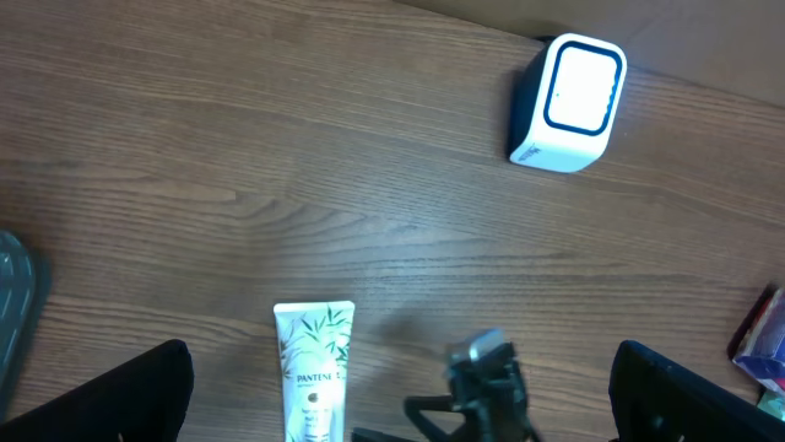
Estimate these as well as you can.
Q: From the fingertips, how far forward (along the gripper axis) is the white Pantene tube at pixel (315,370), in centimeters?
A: 19.9 centimeters more.
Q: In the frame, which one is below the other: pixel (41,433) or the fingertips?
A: Pixel (41,433) appears below the fingertips in the frame.
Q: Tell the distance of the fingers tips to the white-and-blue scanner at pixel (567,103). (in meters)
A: approx 0.382 meters
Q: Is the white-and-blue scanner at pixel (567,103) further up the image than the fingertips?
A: Yes.
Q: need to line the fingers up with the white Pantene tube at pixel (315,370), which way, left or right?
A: Left for the white Pantene tube at pixel (315,370).
